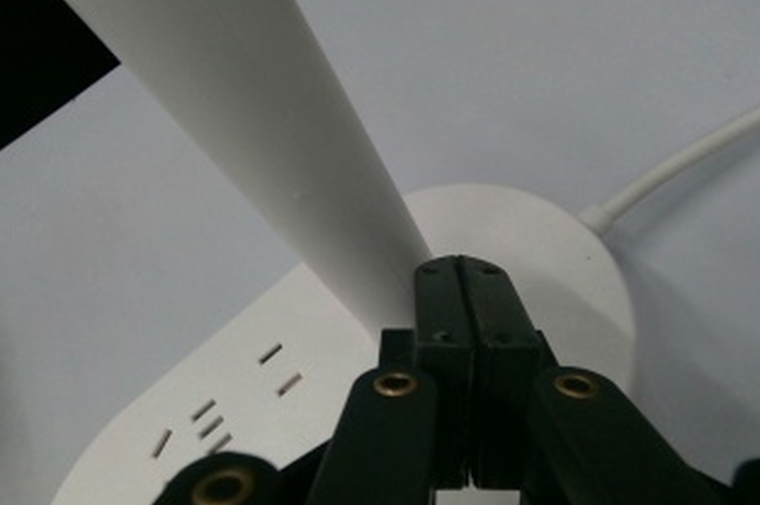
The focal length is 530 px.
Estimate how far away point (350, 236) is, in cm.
8.9
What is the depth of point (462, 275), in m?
0.095
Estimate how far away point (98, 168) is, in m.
0.303
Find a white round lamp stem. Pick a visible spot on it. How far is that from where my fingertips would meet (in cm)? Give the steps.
Where the fingertips would meet: pixel (444, 290), depth ≈ 11.2 cm
White round lamp stem: pixel (205, 30), depth ≈ 5.8 cm
Forward = object depth - fingertip depth = 5.8 - 11.2 = -5.4 cm
Right of the fingertips ≈ -3.1 cm
Down from the fingertips ≈ -3.2 cm
Straight-line distance = √(forward² + right² + down²) = √((-5.4)² + (-3.1)² + (-3.2)²) = 7.0 cm
